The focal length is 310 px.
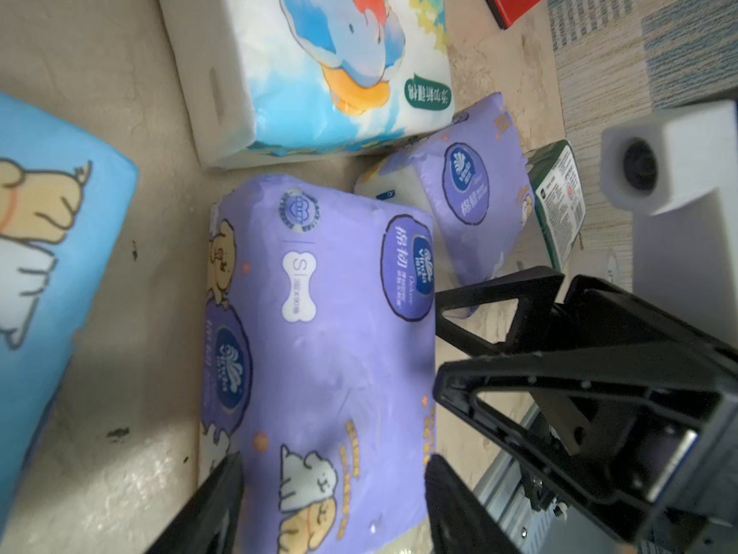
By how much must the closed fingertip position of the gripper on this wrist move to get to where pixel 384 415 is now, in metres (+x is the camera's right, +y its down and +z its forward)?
(0.015, 0.001, 0.023)

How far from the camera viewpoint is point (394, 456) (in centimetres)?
12.2

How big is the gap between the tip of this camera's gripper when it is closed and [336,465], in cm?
1.3

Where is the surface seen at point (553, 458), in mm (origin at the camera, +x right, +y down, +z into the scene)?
(69, 64, 127)

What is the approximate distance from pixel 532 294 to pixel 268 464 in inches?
6.05

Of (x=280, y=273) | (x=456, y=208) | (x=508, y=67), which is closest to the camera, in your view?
(x=280, y=273)

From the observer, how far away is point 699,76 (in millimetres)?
465

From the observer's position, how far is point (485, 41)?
31.5 centimetres

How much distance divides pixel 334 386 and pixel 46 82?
5.44 inches

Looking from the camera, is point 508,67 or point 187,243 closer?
point 187,243

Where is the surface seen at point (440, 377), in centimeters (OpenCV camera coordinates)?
(2.7, 3.7, 12.5)

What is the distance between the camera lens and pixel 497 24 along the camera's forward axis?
0.333 meters

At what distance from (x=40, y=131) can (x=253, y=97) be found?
2.16 inches

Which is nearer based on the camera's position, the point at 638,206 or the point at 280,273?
the point at 280,273

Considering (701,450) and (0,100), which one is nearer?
(0,100)

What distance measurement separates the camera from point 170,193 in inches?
4.72

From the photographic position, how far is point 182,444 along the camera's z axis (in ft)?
0.406

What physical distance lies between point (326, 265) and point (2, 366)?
0.080 m

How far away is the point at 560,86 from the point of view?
0.541m

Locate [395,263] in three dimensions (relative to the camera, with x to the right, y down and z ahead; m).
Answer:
(0.010, -0.005, 0.129)

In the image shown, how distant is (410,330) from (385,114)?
3.46 inches

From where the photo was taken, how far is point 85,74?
10.0cm

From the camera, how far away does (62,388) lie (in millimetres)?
97

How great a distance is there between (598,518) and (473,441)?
166mm

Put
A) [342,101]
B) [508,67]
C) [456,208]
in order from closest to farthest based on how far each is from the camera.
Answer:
[342,101] → [456,208] → [508,67]

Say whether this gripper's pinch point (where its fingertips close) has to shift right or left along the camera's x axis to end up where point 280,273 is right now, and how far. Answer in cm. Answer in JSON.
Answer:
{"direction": "left", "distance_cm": 1.9}

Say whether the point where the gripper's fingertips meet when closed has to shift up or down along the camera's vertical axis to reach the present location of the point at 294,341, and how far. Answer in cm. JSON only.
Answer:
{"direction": "up", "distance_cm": 2.9}
